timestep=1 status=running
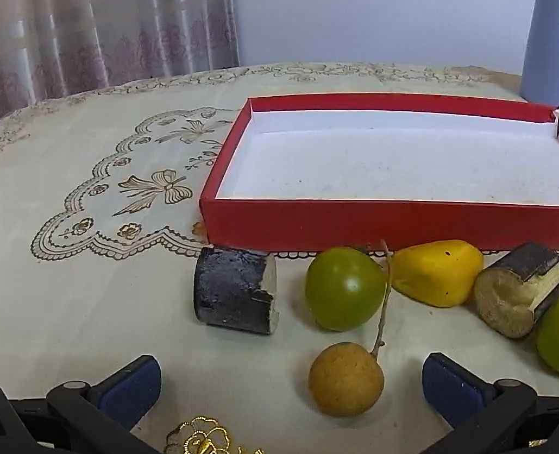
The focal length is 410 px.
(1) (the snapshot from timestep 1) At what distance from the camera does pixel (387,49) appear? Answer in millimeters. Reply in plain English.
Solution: Maybe 1162 millimetres.
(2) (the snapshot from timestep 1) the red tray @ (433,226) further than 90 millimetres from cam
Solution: Yes
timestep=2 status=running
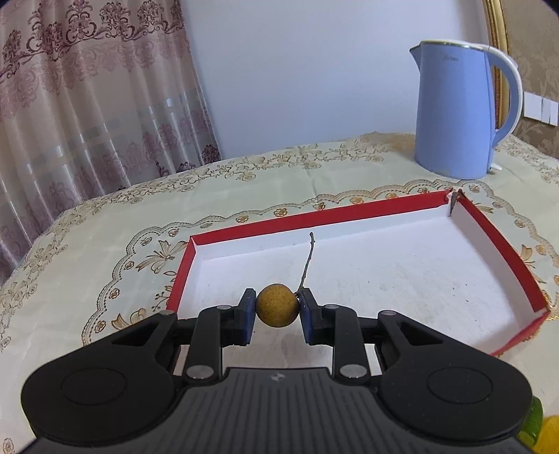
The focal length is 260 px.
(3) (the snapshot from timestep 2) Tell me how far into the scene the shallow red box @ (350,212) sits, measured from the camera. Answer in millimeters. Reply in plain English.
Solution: Maybe 274 millimetres.
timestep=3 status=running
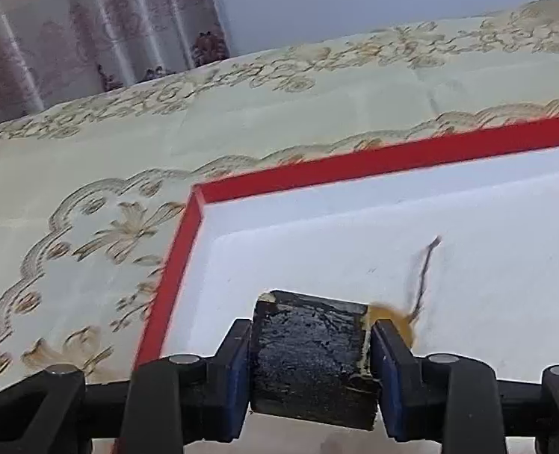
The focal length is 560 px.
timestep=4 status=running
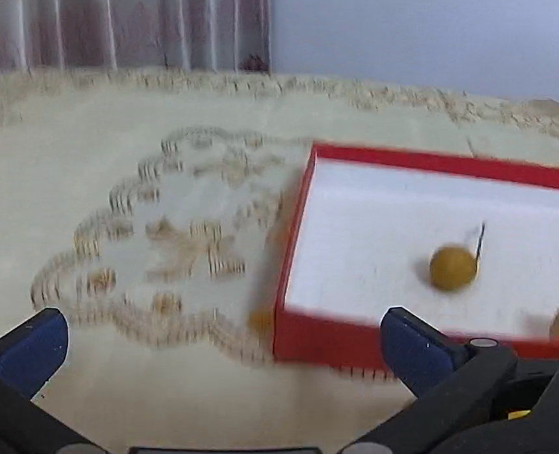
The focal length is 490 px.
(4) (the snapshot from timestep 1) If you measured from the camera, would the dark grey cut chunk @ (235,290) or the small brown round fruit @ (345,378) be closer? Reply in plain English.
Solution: Closer: the small brown round fruit
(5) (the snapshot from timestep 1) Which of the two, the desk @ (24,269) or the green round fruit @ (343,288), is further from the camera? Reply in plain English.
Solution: My answer is the desk.
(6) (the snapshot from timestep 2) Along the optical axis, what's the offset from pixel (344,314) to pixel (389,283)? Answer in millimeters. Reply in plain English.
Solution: Roughly 128 millimetres farther from the camera.
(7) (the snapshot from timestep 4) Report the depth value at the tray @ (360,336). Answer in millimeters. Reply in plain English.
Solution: 205 millimetres from the camera.
